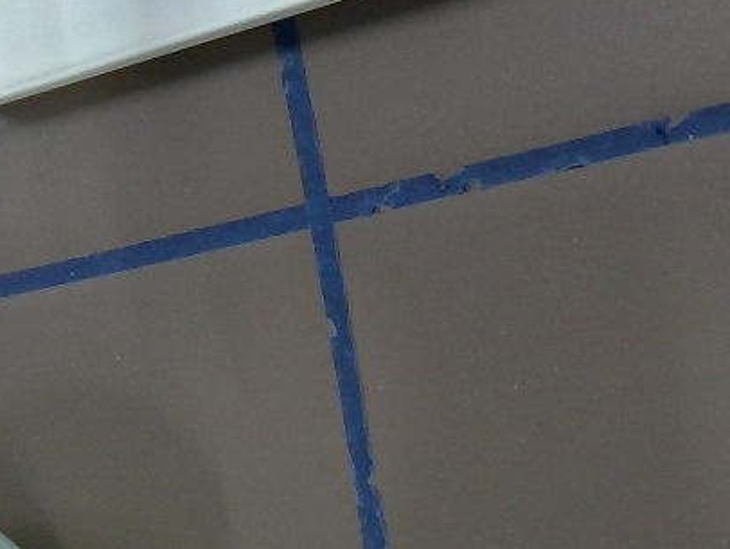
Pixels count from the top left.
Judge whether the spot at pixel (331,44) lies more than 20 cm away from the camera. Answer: yes
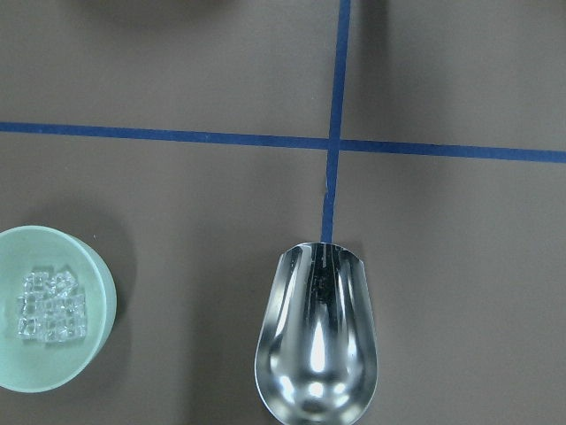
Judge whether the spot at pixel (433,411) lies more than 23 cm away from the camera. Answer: yes
